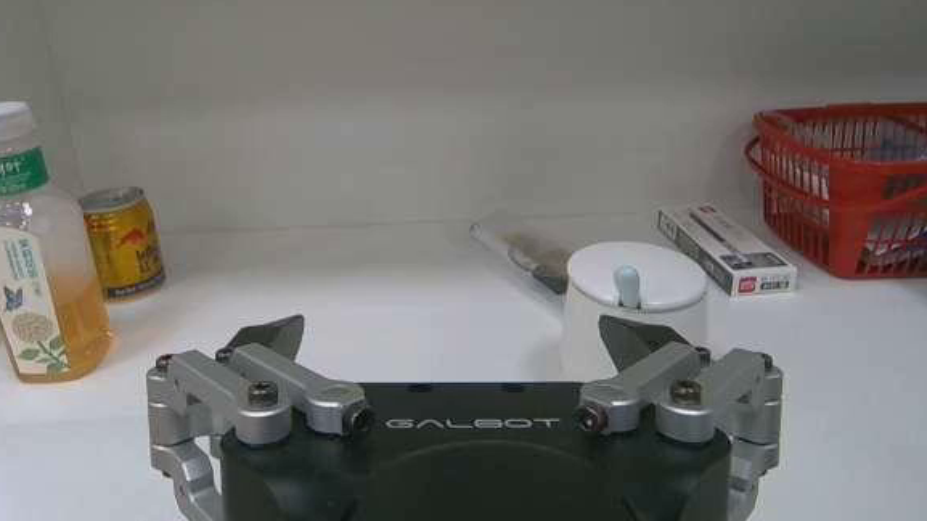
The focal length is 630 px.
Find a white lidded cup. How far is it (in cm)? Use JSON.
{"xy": [635, 307], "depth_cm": 36.3}
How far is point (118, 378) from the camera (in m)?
0.47
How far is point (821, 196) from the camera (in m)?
0.55
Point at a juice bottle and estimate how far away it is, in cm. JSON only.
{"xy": [36, 254], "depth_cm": 43.3}
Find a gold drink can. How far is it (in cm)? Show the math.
Location: (121, 245)
Opposite edges: (112, 190), (137, 292)
Size in pixels = √((137 - 112)² + (292 - 190)²) = 105 px
Real size ≈ 9.6 cm
Depth = focal length × real size / size in pixels = 630 × 9.6 / 105 = 57.6 cm
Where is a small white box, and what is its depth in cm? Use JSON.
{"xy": [726, 251], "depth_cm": 56.8}
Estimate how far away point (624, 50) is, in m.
0.65
